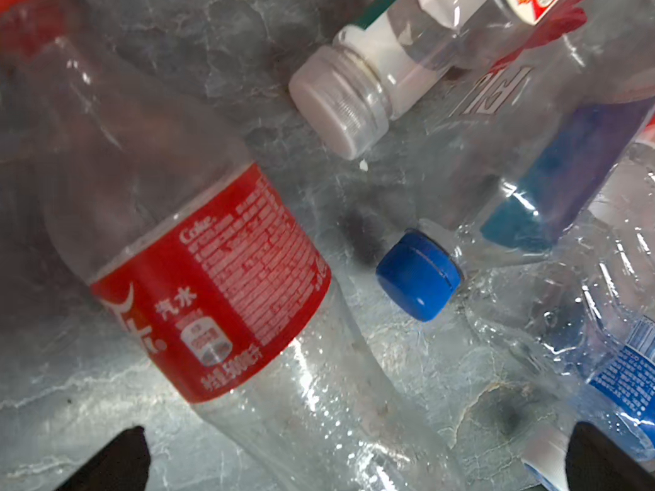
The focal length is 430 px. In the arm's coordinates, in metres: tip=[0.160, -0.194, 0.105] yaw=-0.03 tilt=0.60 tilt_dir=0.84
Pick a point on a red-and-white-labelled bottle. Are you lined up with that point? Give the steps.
Red-and-white-labelled bottle: pixel (174, 229)
Where the gripper would land if it went straight down: (301, 383)
Gap right in the picture ~ -0.034 m
Gap up in the picture ~ 0.045 m
Picture right, in the arm's axes = (cos(yaw), sin(yaw)) = (cos(-0.03), sin(-0.03)) = (1.000, -0.030)
Picture up, in the arm's axes = (-sin(yaw), cos(yaw)) = (0.030, 1.000)
Move = gap right * picture right + gap up * picture up = -0.034 * (1.000, -0.030) + 0.045 * (0.030, 1.000) = (-0.033, 0.046) m
Target = tip + move = (0.160, -0.194) + (-0.033, 0.046) = (0.127, -0.148) m
Length of the move = sqrt((-0.033)**2 + 0.046**2) = 0.057 m
Lined up (within 0.02 m)? 0.057 >= 0.02, so no
